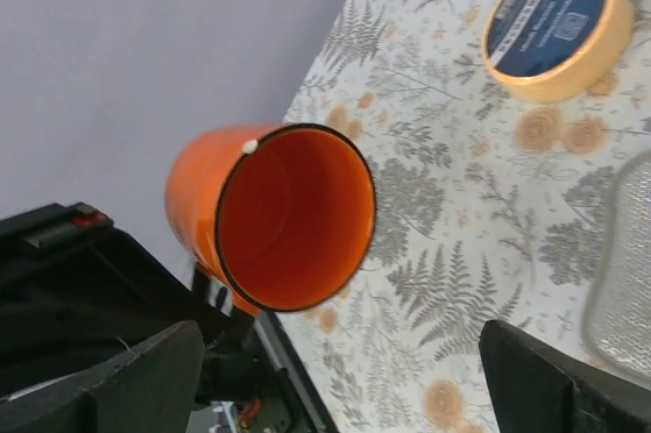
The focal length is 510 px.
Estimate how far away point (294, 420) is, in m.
0.561
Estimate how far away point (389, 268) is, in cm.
50.1
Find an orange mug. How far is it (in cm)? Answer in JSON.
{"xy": [268, 192], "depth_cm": 28.6}
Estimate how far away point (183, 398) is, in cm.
13.2
